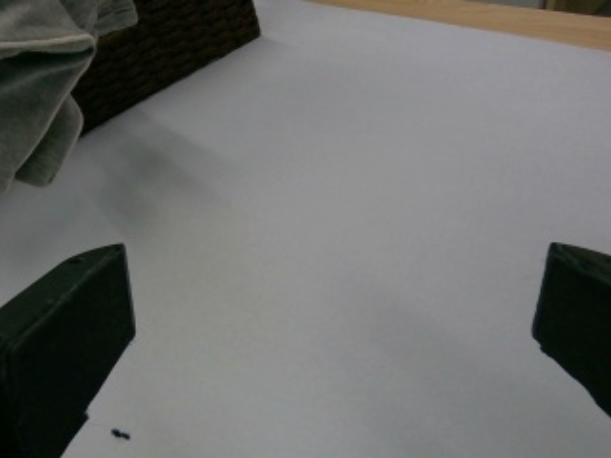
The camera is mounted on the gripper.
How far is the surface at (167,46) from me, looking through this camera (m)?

I'd say 0.428 metres.

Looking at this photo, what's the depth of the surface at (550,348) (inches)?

Roughly 3.5 inches from the viewpoint.

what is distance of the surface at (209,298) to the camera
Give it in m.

The surface at (209,298) sits about 0.246 metres away.

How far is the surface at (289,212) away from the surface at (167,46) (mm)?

Somewhere around 268 millimetres.

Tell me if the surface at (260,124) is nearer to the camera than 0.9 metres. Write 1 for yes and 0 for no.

1

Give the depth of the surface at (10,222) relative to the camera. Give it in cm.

Roughly 34.6 centimetres.

